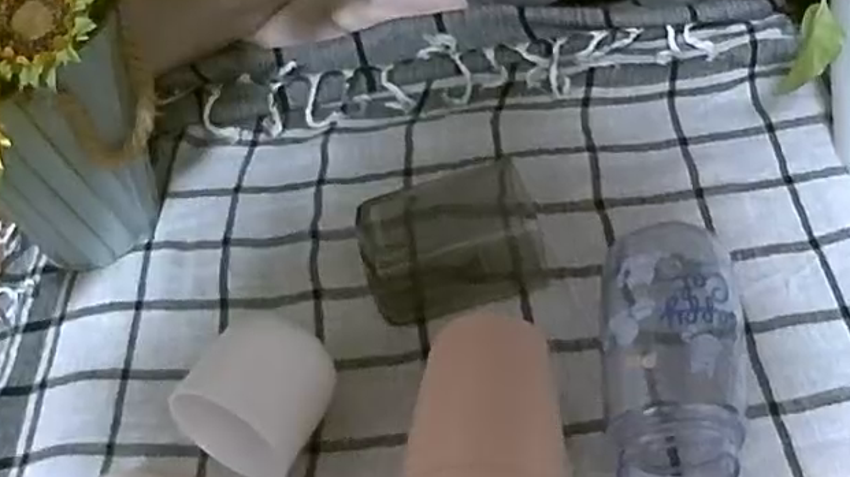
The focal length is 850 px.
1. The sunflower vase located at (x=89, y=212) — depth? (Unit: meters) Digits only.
0.504
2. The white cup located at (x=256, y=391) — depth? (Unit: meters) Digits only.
0.378
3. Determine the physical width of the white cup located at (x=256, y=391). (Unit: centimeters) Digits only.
6.5
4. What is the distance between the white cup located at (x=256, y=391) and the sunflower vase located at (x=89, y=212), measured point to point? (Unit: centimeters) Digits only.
21.1
